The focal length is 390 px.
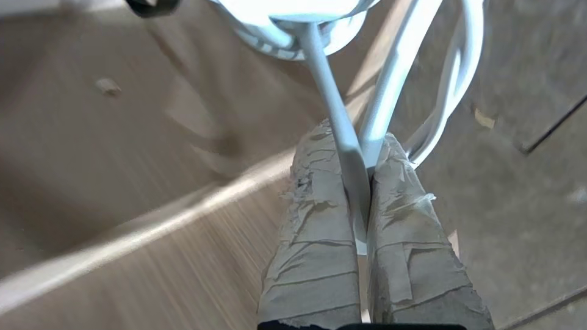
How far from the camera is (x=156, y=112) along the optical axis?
0.588 ft

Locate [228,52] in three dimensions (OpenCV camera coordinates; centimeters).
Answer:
(-3.4, -6.1, 21.5)

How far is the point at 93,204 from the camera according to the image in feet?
0.487

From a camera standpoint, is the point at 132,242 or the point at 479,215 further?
the point at 479,215

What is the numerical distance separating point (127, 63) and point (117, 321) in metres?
0.114

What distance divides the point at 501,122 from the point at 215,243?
0.200 m

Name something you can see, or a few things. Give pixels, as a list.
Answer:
- cord [401, 61]

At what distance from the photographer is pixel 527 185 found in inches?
9.97

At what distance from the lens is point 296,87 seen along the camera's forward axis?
21.7 cm

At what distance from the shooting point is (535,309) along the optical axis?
28.1 cm

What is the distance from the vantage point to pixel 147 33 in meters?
0.204

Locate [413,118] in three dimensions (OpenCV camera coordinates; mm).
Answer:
(97, -37, 312)

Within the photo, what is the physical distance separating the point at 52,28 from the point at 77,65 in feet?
0.078

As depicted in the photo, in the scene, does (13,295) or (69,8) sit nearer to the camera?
(13,295)

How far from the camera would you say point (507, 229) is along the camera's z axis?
0.276 metres

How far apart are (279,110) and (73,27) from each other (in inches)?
4.06

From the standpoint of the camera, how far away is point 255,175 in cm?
18.5

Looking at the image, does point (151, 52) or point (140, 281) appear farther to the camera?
point (151, 52)
